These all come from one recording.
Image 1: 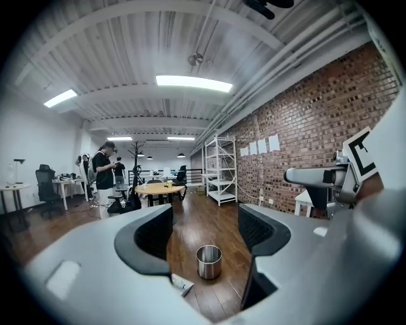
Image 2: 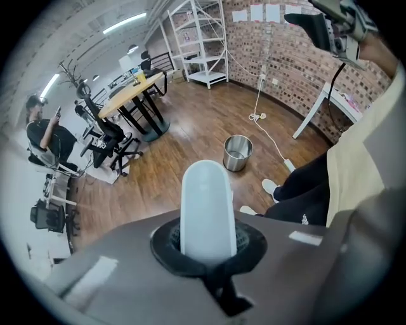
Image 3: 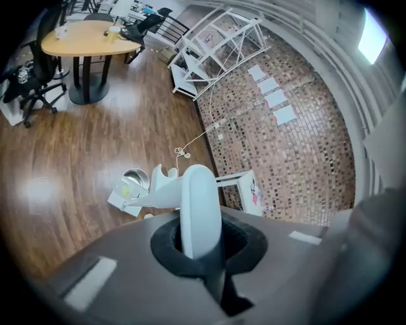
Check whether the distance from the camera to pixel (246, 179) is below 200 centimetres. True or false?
true

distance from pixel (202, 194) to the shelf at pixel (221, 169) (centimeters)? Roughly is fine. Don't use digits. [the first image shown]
one hundred fifty-one centimetres

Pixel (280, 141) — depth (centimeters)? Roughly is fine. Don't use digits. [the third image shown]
one hundred fifteen centimetres

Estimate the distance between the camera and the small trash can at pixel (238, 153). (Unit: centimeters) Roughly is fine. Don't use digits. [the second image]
one hundred one centimetres

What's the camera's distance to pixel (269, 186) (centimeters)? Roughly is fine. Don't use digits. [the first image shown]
one hundred sixty-two centimetres

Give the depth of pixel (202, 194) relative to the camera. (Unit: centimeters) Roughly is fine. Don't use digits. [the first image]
three hundred fifty-one centimetres

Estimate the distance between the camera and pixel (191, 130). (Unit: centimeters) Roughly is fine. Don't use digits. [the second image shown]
one hundred thirty-one centimetres

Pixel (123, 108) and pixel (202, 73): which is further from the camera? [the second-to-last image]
pixel (202, 73)

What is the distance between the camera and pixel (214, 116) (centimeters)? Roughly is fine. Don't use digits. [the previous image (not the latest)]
one hundred thirty-eight centimetres

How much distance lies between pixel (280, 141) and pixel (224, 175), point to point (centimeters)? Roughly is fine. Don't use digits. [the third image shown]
one hundred eleven centimetres

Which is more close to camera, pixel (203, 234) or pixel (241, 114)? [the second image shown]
pixel (203, 234)

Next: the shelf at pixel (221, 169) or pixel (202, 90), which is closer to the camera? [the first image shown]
pixel (202, 90)

